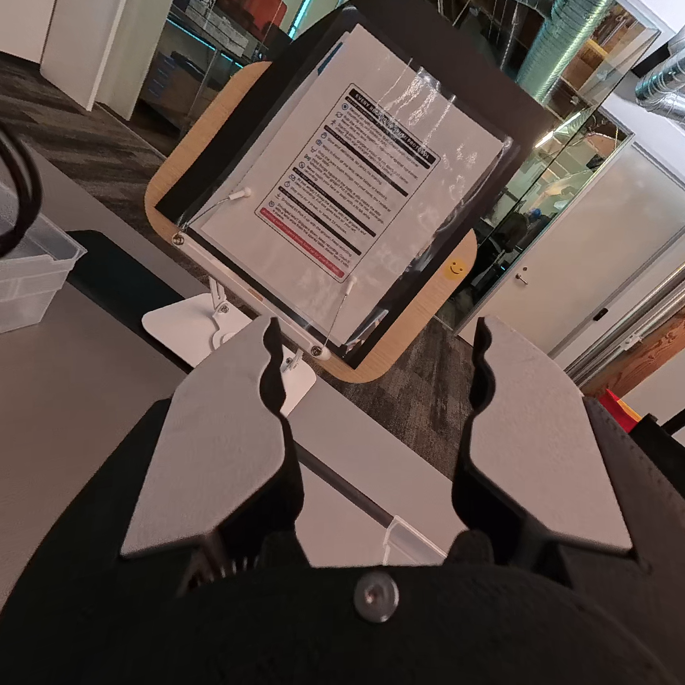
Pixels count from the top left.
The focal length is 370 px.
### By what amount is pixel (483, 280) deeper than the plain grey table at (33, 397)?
145.0 in

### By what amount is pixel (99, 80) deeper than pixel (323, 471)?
89.0 in

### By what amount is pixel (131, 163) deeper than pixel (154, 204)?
85.2 in

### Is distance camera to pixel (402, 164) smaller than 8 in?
no

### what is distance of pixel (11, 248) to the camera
16.5 in

